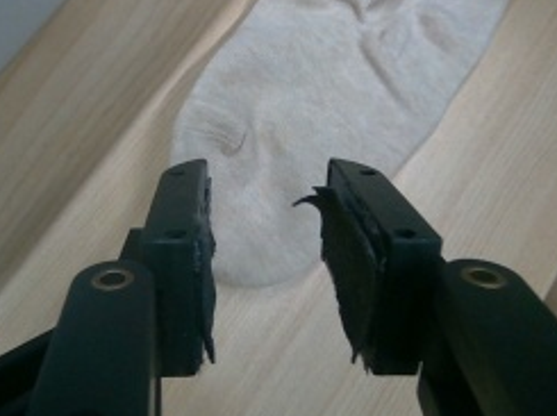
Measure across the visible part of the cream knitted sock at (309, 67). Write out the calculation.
True size ≈ 8.5 cm
Edge pixels: (245, 21), (418, 147)
Apparent size = √((418 − 245)² + (147 − 21)²) = 214 px
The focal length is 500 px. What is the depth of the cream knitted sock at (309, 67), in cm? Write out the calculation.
Distance from the camera = focal length × true size ÷ apparent size = 500 × 8.5 ÷ 214 = 19.9 cm
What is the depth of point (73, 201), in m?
0.17
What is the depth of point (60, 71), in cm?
17.0
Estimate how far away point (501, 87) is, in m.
0.21
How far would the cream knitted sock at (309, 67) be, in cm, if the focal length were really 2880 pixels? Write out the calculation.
Distance from the camera = focal length × true size ÷ apparent size = 2880 × 8.5 ÷ 214 = 114.4 cm
